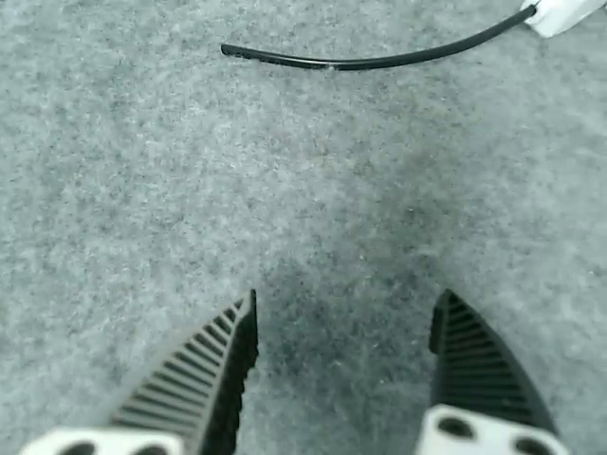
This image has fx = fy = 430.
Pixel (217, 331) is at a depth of 11 cm.
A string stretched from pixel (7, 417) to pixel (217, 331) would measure 9 cm.
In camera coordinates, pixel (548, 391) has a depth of 15 cm.
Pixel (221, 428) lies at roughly 9 cm from the camera.
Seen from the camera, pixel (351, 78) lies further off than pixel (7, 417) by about 4 cm.
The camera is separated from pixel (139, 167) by 17 cm.
